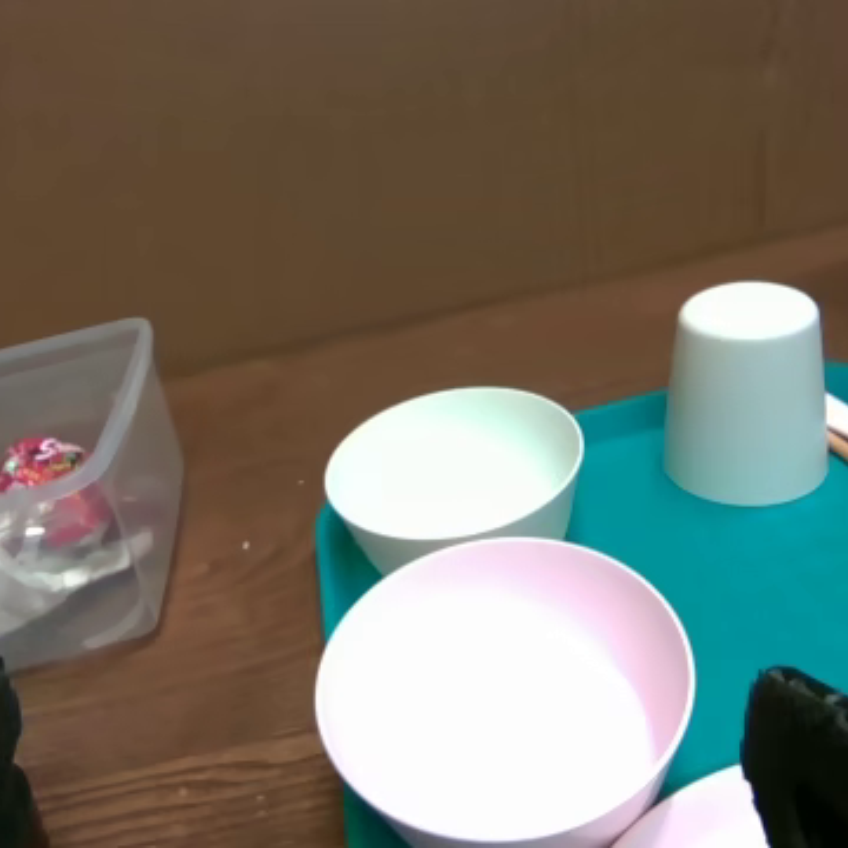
For alignment with the teal tray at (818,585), is a rightward move of the end effector required? True or false? -> true
In the approach direction, what's the distance between the fingertips and the teal tray? -> around 17.5 cm
Check: the bowl at (505,691) lies to the left of the end effector? True or false? -> false
Along the approach vector, what's the offset from the TCP to the bowl at (505,691)? -> around 13.9 cm
